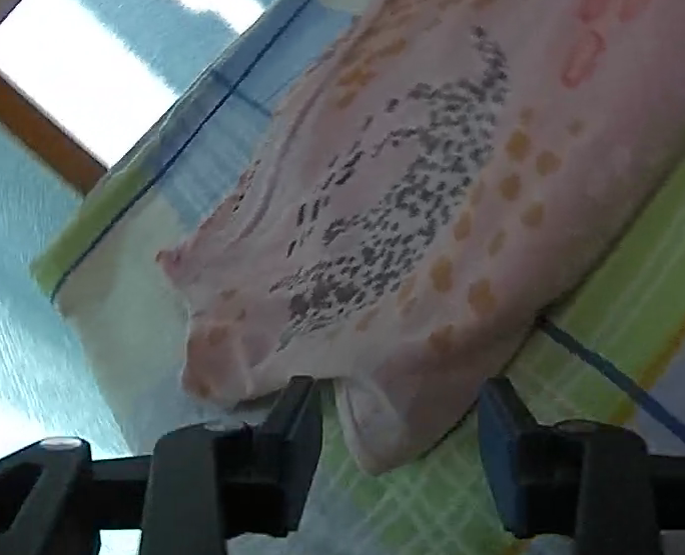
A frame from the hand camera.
I'm wondering how far point (129, 248) is from point (675, 362).
Options: 0.306 m | 0.177 m
0.306 m

Work out how far point (451, 532) is from the camera's viewpoint.
Options: 0.077 m | 0.170 m | 0.372 m
0.170 m

Determine the additional camera distance of point (208, 32) over point (129, 248).
Options: 0.380 m | 0.179 m
0.179 m

Checking: how far is point (275, 339) from my camera right now?
Options: 0.247 m | 0.398 m
0.247 m

How far away does point (675, 362) sit from the point where this was shot?
Options: 0.158 m | 0.100 m
0.158 m

what's the gap in depth from point (509, 59) to point (274, 84)
Options: 0.152 m | 0.097 m | 0.238 m
0.152 m

What distance separates point (509, 59) from point (208, 32)?
Options: 0.791 m | 0.392 m
0.392 m

